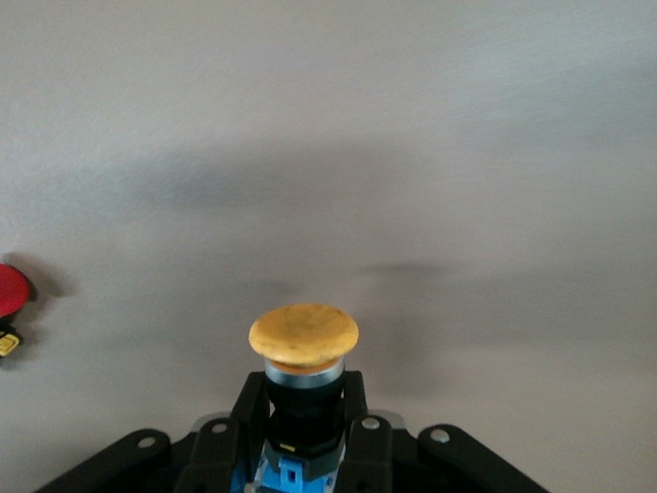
The camera is separated from the point at (270, 445) by 13 cm.
The distance between the lens and the point at (440, 61) is 17 cm.
Taking depth into account, the yellow-capped button @ (305, 333) and the point at (606, 243) are 15 cm apart.
Relative to the camera, the point at (235, 245) sits at a depth of 21 cm.
The depth of the yellow-capped button @ (305, 333) is 13 cm.
